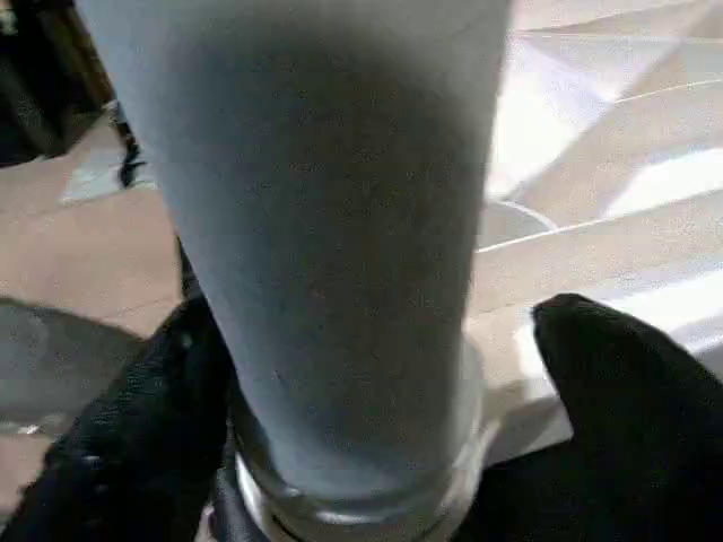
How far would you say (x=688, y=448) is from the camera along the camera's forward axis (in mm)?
58

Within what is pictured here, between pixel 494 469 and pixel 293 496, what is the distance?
67mm

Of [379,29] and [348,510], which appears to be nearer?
[379,29]

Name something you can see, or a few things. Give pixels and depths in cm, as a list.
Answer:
- leg (339, 226): 5.7 cm

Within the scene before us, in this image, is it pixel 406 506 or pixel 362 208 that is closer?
pixel 362 208

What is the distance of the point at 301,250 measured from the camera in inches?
2.32

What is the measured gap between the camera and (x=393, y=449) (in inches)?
3.53

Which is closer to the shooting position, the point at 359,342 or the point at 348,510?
the point at 359,342

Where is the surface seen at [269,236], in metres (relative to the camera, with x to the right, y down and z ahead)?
(-0.012, -0.005, 0.058)

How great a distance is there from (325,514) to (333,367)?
1.92 inches

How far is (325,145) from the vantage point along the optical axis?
5.1cm

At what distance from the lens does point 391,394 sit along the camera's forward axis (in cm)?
8.0

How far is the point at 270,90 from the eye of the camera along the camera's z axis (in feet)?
0.15

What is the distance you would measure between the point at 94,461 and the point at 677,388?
7.9cm

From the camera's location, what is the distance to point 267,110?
0.158 feet

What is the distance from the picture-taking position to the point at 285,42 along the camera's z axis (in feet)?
0.15

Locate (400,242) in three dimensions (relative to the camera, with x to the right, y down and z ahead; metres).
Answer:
(0.005, -0.004, 0.061)
